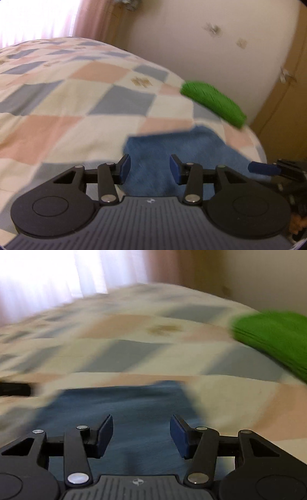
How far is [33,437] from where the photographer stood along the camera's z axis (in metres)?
0.077

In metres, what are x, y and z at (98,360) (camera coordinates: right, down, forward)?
(-0.114, -0.030, 0.404)

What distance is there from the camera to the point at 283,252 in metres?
0.974

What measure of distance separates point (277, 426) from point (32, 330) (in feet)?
3.023

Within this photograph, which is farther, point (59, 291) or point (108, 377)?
point (59, 291)

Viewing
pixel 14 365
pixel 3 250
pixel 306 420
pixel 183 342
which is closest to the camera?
pixel 306 420

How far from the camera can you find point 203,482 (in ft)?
0.179

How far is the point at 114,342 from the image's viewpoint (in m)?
0.448

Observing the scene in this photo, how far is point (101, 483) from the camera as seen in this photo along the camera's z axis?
52mm

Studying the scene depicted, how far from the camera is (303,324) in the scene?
1.071ft

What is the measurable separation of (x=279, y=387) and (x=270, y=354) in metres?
0.087

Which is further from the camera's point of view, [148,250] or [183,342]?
[148,250]

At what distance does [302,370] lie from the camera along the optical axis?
25.8 cm

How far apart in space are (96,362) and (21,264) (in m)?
1.732

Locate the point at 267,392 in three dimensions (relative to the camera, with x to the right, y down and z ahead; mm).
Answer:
(162, 25, 256)

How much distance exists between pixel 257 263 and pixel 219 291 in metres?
0.642

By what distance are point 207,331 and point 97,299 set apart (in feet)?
2.478

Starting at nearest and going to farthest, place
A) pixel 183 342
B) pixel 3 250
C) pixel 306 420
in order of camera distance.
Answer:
pixel 306 420 < pixel 183 342 < pixel 3 250

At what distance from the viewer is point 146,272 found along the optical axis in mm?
1722

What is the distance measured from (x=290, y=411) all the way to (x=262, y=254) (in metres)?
1.493

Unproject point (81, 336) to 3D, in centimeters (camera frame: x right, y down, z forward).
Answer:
(-18.5, -10.0, 49.3)

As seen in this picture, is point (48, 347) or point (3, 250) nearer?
point (48, 347)

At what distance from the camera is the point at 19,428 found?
26.7 centimetres
